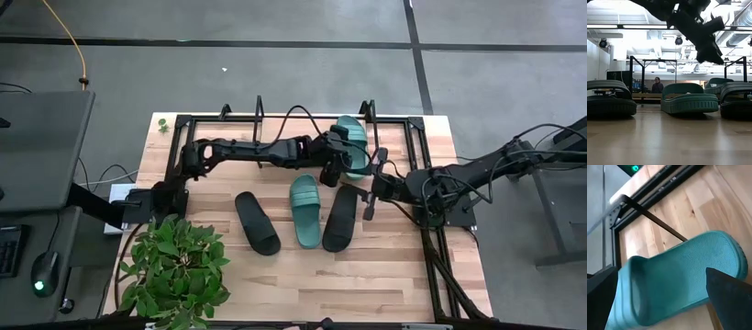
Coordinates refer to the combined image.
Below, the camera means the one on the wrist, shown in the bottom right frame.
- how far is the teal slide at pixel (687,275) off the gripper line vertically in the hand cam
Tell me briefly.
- Estimate: 39 mm down.
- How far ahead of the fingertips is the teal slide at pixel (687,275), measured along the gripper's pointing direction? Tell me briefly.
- 66 mm from the fingertips.
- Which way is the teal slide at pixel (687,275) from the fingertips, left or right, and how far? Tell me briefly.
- Probably 35 mm right.
